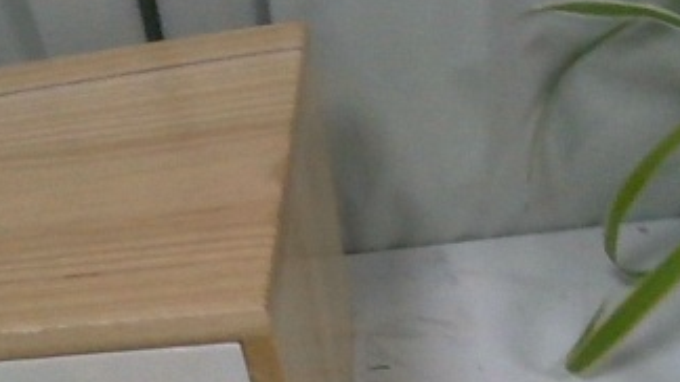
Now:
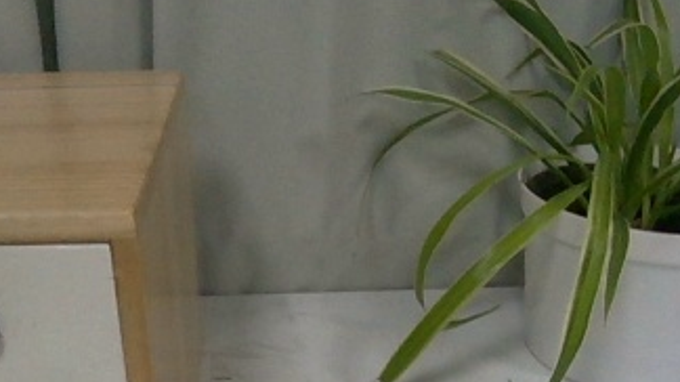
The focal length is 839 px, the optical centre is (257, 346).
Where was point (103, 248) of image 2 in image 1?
[233, 348]
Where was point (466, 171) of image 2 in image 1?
[667, 87]
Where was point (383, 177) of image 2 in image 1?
[558, 105]
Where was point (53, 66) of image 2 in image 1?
[155, 26]
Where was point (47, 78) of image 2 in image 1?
[151, 53]
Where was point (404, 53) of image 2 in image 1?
out of view
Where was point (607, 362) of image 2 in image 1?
out of view
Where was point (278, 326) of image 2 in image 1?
[439, 292]
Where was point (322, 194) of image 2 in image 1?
[483, 133]
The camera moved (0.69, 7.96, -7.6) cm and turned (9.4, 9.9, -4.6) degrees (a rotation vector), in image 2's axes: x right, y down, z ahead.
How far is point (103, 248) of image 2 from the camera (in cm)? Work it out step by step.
Same point in image 1: (233, 348)
Lens distortion: small
With the camera's turn undone = (233, 348) rotated by (-9.4, -9.9, 4.6) degrees = (78, 481)
Disparity in y = 481 − 248 = 233 px
Pixels from centre = 481 − 346 = 135 px
Depth = (focal length × move down − pixels from centre × move ahead) ÷ disparity = (839 × 7.96 − 135 × (-7.6)) ÷ 233 = (6678.44 − (-1026)) ÷ 233 = 7704.44 ÷ 233 = 33.1 cm
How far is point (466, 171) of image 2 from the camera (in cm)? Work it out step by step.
Same point in image 1: (667, 87)
Lens distortion: small
With the camera's turn undone = (667, 87) rotated by (-9.4, -9.9, 4.6) degrees = (502, 268)
Disparity in y = 268 − 171 = 97 px
Pixels from centre = 268 − 346 = -78 px
Depth = (focal length × move down − pixels from centre × move ahead) ÷ disparity = (839 × 7.96 − (-78) × (-7.6)) ÷ 97 = (6678.44 − 592.8) ÷ 97 = 6085.64 ÷ 97 = 62.7 cm
